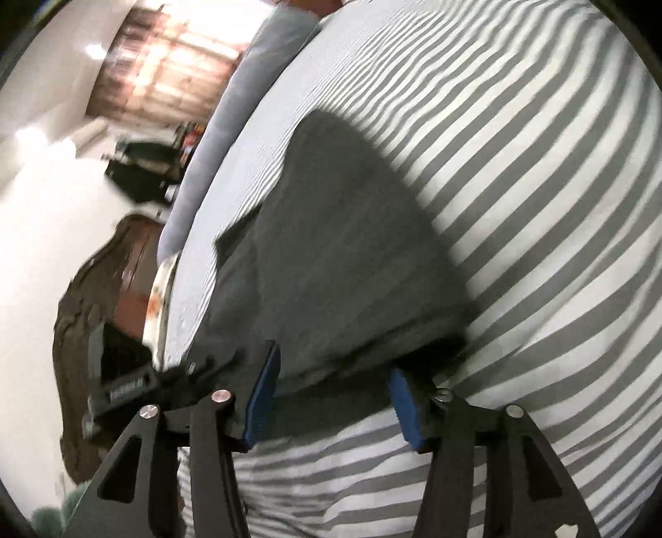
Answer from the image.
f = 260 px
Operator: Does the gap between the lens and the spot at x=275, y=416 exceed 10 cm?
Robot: yes
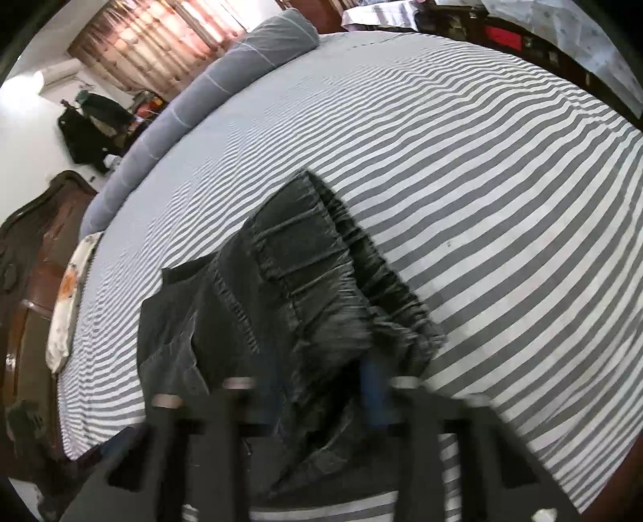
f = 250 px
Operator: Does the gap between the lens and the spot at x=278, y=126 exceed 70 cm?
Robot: no
